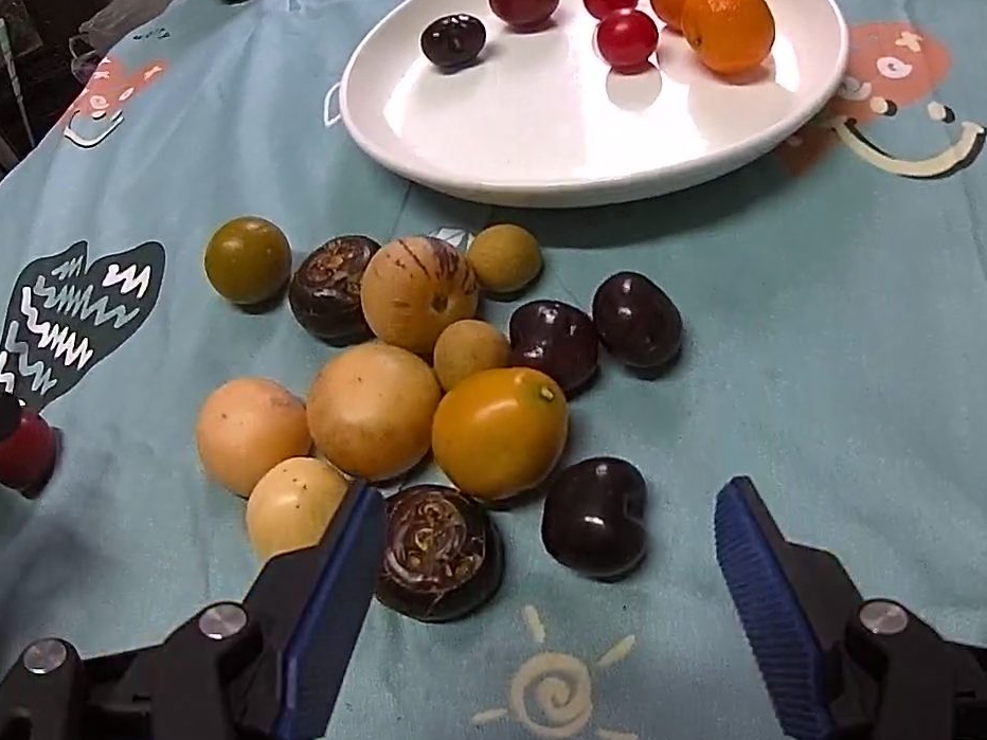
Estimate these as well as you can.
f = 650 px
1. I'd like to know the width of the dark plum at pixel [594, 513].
Looks like 2.8 cm.
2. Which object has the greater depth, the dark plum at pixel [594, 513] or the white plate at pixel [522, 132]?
the white plate
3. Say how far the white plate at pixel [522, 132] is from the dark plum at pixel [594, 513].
Straight line: 19.5 cm.
